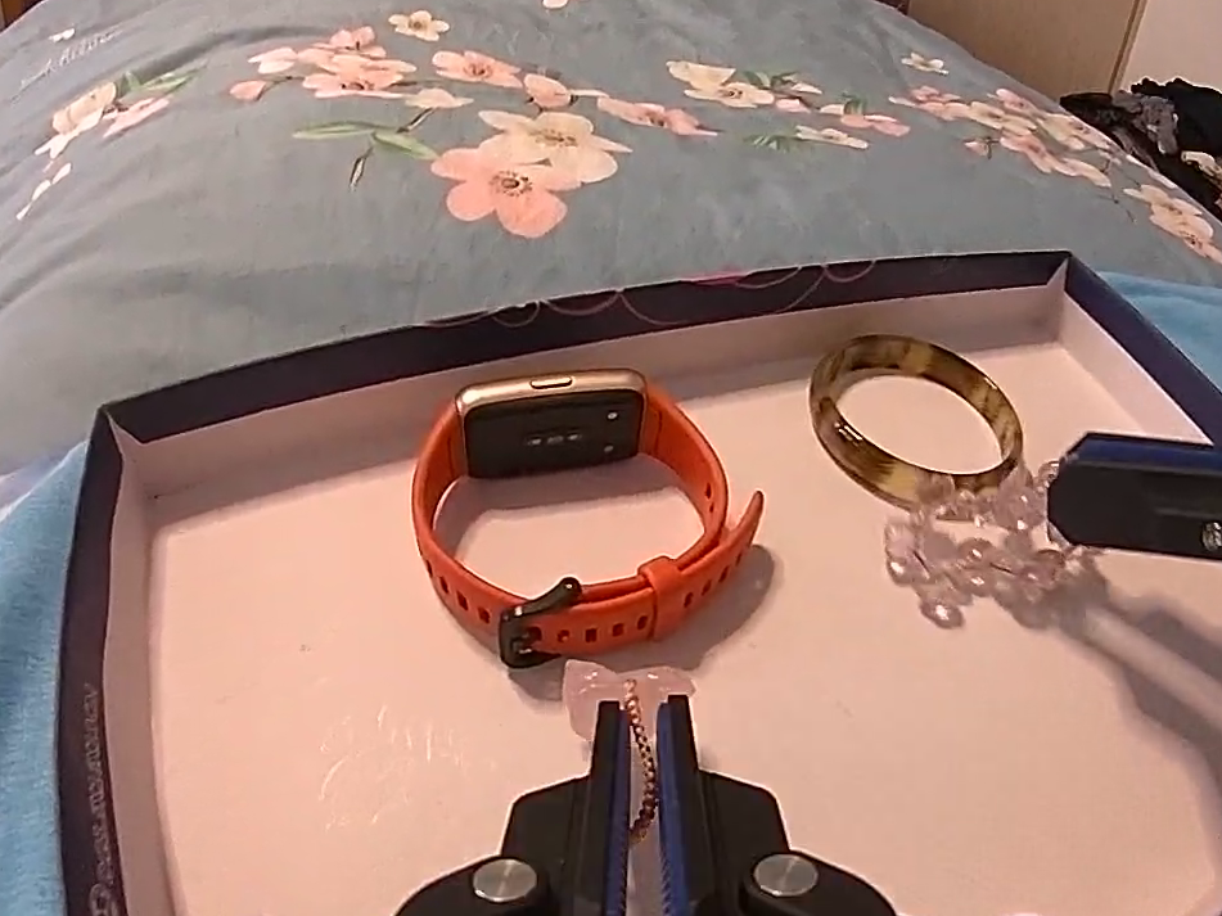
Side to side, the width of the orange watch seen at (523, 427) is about 7 cm.
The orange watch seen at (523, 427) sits 17 cm from the camera.
